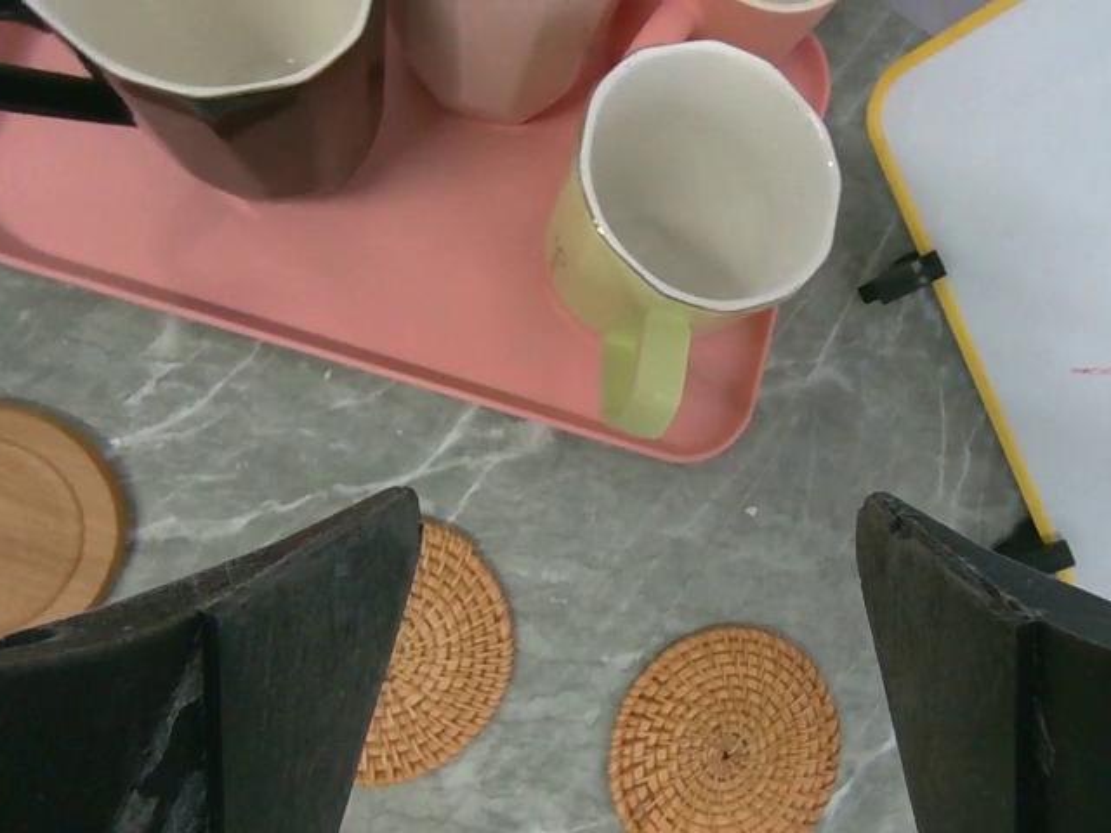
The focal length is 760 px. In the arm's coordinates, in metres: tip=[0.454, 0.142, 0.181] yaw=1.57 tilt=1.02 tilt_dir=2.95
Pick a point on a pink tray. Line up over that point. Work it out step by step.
Pink tray: at (384, 276)
Where the gripper would land: (535, 506)
Gap right in the image ≈ -0.062 m
Gap up in the image ≈ 0.091 m
Image right, in the arm's axes = (cos(yaw), sin(yaw)) = (cos(1.57), sin(1.57)) = (0.001, 1.000)
Image up, in the arm's axes = (-sin(yaw), cos(yaw)) = (-1.000, 0.001)
Move = gap right × image right + gap up × image up = -0.062 × (0.001, 1.000) + 0.091 × (-1.000, 0.001) = (-0.091, -0.062) m
Goal = tip + move = (0.454, 0.142) + (-0.091, -0.062) = (0.363, 0.080) m
Length of the move = √((-0.091)² + (-0.062)²) = 0.110 m
Lined up already (within 0.02 m)? 0.110 ≥ 0.02, so no
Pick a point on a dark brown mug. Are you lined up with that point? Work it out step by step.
Dark brown mug: at (292, 104)
Where the gripper would land: (535, 506)
Gap right in the image ≈ -0.079 m
Gap up in the image ≈ 0.106 m
Image right, in the arm's axes = (cos(yaw), sin(yaw)) = (cos(1.57), sin(1.57)) = (0.001, 1.000)
Image up, in the arm's axes = (-sin(yaw), cos(yaw)) = (-1.000, 0.001)
Move = gap right × image right + gap up × image up = -0.079 × (0.001, 1.000) + 0.106 × (-1.000, 0.001) = (-0.106, -0.079) m
Goal = tip + move = (0.454, 0.142) + (-0.106, -0.079) = (0.348, 0.063) m
Length of the move = √((-0.106)² + (-0.079)²) = 0.132 m
Lined up (within 0.02 m)? 0.132 ≥ 0.02, so no
